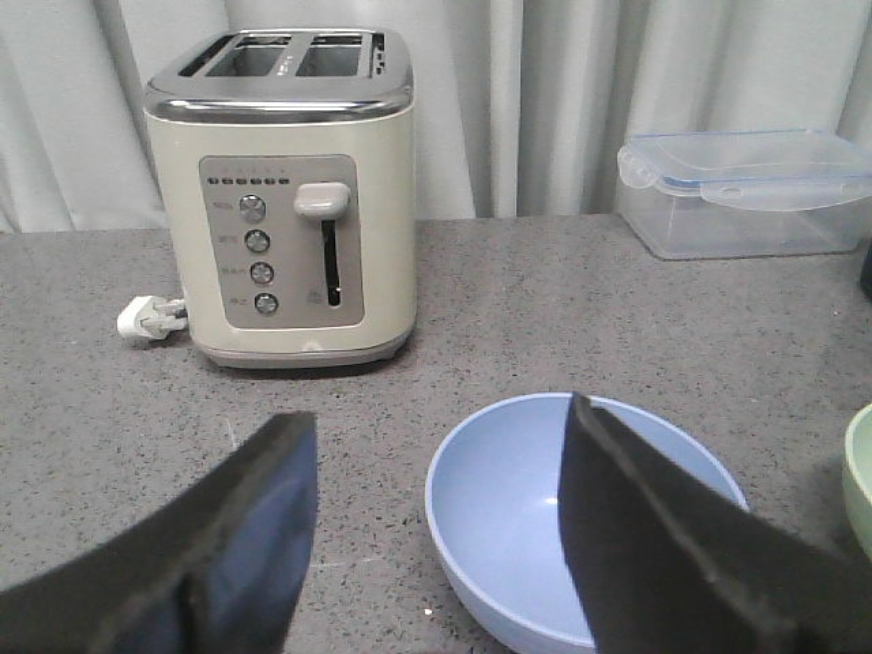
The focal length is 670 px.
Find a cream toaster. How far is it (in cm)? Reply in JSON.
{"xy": [279, 128], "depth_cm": 34.8}
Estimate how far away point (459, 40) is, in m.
0.591
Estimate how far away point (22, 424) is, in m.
0.403
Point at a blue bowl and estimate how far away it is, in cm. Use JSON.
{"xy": [495, 469], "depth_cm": 33.4}
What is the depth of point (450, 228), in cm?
64.4
